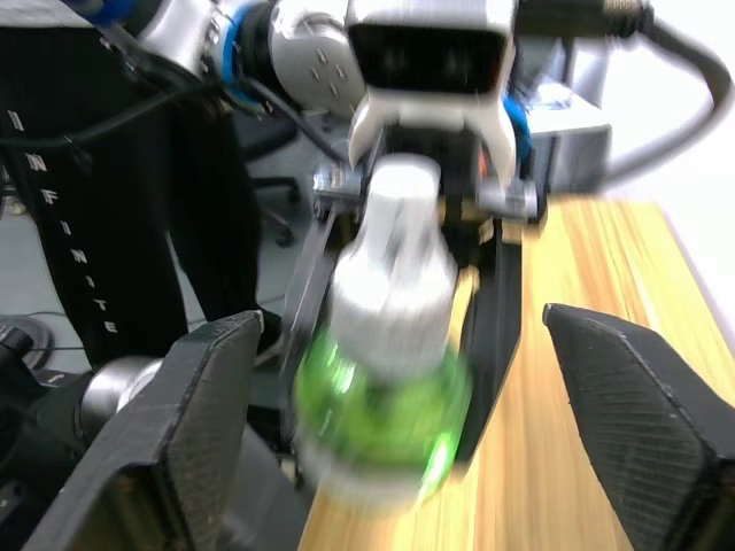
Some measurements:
[request] How far apart are the spot at pixel (353, 220) and the spot at pixel (342, 528) in real space, point to point? (in meters)
[reply] 0.190 metres.
[request] Which of the spot at pixel (216, 495) and the spot at pixel (342, 528) is the camera farther from?
[reply] The spot at pixel (342, 528).
[request] Which object has the greater depth, the spot at pixel (473, 326) or the spot at pixel (428, 185)?
[reply] The spot at pixel (473, 326).
[request] distance camera the spot at pixel (602, 347)
(in meters)
[reply] 0.082 metres.
[request] checking depth order, the spot at pixel (695, 350) or the spot at pixel (353, 220) nearer the camera?
[reply] The spot at pixel (353, 220).
[request] Measure the spot at pixel (695, 350) to the spot at pixel (602, 347), straight line. (in meters)
[reply] 0.319 metres.
